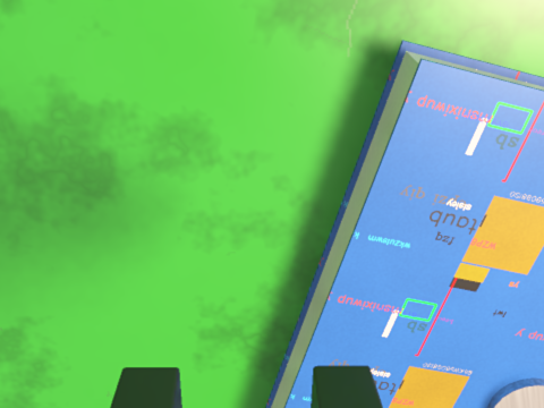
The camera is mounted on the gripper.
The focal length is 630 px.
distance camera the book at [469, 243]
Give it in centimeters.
About 15.5 centimeters.
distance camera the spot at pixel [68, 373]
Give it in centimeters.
About 18.7 centimeters.
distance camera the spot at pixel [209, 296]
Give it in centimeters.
About 17.7 centimeters.
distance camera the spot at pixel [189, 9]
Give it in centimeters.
About 13.9 centimeters.
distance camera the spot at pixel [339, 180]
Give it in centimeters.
About 16.3 centimeters.
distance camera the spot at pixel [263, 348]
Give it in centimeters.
About 18.8 centimeters.
